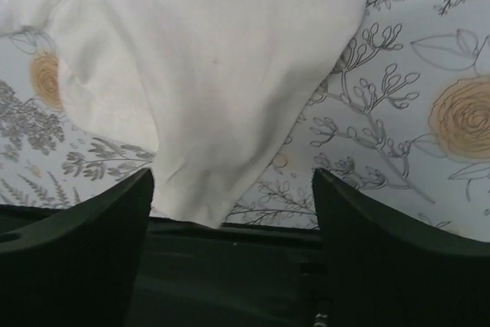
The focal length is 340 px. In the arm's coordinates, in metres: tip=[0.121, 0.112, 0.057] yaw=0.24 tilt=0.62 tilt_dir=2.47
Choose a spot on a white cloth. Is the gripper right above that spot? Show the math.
White cloth: pixel (197, 30)
Going straight down, the gripper lands at: (268, 135)
Error right in the picture ≈ -0.042 m
Error up in the picture ≈ 0.055 m
Picture right, in the arm's axes = (cos(yaw), sin(yaw)) = (cos(0.24), sin(0.24)) = (0.971, 0.238)
Picture up, in the arm's axes = (-sin(yaw), cos(yaw)) = (-0.238, 0.971)
Move = error right × picture right + error up × picture up = -0.042 × (0.971, 0.238) + 0.055 × (-0.238, 0.971) = (-0.054, 0.043) m
Goal = tip + move = (0.121, 0.112) + (-0.054, 0.043) = (0.067, 0.155) m
Distance to move = √((-0.054)² + 0.043²) = 0.069 m
Lined up (within 0.02 m)? 0.069 ≥ 0.02, so no
